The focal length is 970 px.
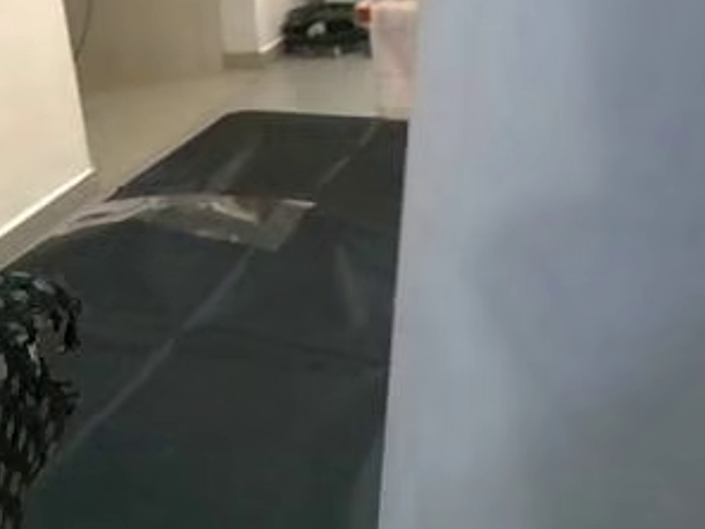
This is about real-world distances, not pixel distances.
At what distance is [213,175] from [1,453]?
63.7 centimetres

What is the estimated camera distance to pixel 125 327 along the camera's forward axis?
1.605 feet

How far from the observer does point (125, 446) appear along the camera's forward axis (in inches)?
15.71

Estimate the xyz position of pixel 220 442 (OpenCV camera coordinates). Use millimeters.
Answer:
(-55, 74, 403)

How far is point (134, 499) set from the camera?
0.37 meters

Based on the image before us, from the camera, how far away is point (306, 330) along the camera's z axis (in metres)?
0.49

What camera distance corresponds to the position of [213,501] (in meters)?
0.37

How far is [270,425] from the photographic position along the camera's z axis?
1.358 feet

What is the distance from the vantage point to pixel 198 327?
489 mm

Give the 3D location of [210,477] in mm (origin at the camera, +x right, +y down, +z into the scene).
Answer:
(-56, 85, 382)

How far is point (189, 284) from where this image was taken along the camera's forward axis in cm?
53.3

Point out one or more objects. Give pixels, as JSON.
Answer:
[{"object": "leg", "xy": [684, 287]}]
